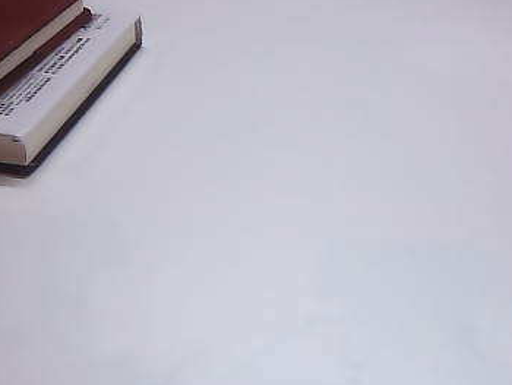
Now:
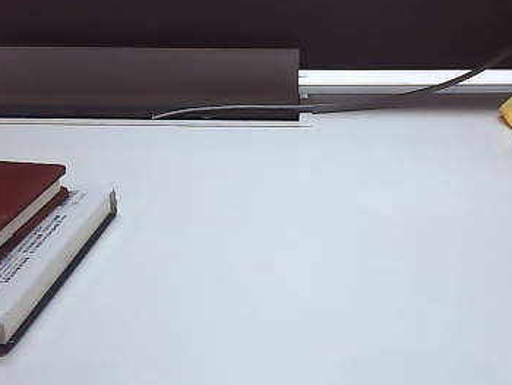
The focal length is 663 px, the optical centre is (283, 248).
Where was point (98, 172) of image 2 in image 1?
out of view
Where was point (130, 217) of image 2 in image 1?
[156, 51]
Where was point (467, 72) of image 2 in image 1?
out of view
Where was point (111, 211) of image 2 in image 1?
[136, 41]
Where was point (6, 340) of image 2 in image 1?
[27, 162]
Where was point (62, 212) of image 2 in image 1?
[84, 35]
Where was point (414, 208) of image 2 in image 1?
[460, 68]
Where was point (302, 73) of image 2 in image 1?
out of view
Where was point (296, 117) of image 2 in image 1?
out of view
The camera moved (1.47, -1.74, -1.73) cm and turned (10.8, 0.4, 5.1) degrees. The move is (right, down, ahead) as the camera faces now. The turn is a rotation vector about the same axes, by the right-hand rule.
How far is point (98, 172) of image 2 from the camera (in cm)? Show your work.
Same point in image 1: out of view, so can't triangulate
Depth by eye ≈ 58.7 cm
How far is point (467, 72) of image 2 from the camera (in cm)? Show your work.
Same point in image 1: out of view, so can't triangulate
Depth by eye ≈ 79.9 cm
